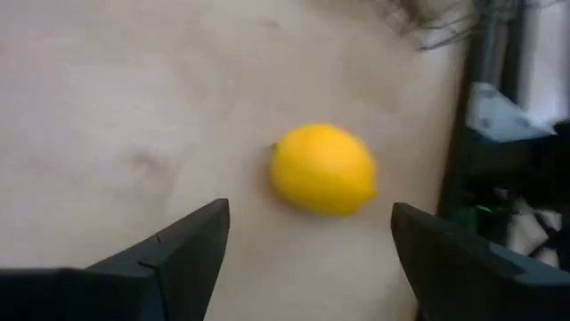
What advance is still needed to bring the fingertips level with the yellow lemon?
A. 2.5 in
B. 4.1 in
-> A
